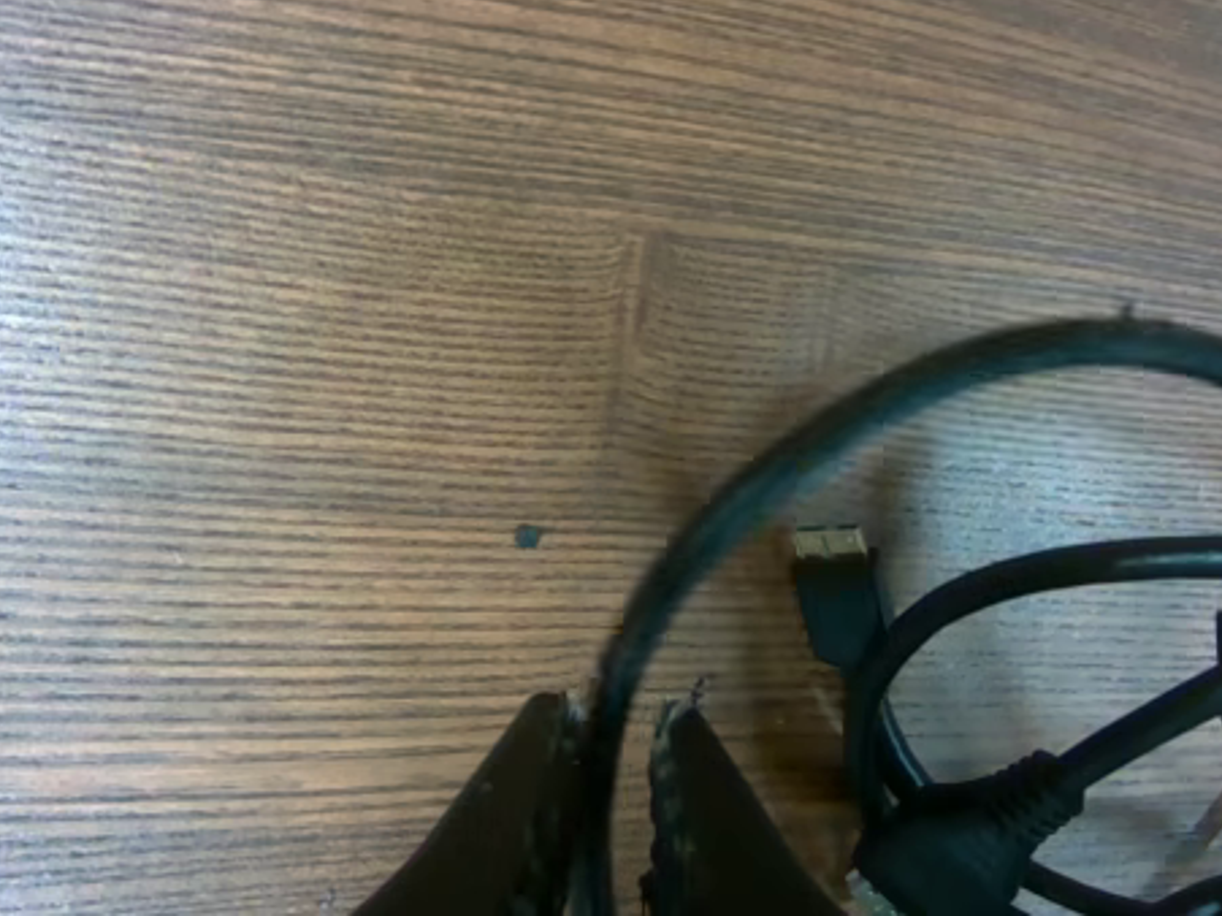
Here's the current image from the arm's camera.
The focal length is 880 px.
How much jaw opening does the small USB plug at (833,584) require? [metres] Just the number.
0.014
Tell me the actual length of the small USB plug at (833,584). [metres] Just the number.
0.027
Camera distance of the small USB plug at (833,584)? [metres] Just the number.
0.157
